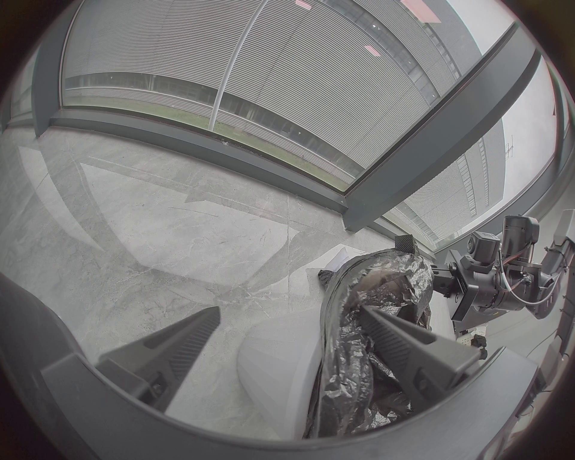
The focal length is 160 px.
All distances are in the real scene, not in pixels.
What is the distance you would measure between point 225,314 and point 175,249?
0.524 feet

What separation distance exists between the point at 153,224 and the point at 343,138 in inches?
22.73

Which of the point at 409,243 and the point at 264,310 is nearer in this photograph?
the point at 409,243

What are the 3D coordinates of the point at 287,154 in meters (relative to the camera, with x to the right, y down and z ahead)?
(-0.004, -0.259, 0.494)

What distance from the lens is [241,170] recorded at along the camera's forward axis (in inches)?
17.58

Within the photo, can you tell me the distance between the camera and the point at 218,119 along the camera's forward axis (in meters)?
0.377

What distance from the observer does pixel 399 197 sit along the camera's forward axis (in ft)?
1.436

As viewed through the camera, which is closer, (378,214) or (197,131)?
(197,131)

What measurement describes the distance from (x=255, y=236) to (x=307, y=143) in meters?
0.344

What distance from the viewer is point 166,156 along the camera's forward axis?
0.345 m

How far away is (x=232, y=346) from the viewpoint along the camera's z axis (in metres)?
0.231

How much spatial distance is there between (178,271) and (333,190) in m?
0.573

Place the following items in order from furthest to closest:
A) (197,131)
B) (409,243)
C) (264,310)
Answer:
(197,131), (264,310), (409,243)

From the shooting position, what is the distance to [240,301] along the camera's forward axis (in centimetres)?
28.3

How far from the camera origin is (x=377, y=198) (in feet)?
1.579

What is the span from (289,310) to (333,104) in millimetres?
560

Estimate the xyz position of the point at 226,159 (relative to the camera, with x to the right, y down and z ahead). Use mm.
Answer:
(-183, -212, 414)

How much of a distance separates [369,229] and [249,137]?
64.5 centimetres

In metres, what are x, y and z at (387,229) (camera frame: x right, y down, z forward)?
(0.516, -0.007, 0.719)

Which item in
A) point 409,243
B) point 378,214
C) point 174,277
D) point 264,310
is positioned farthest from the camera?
point 378,214

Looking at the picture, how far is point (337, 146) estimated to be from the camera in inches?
18.55

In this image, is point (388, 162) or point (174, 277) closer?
point (174, 277)

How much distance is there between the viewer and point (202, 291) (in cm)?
25.5
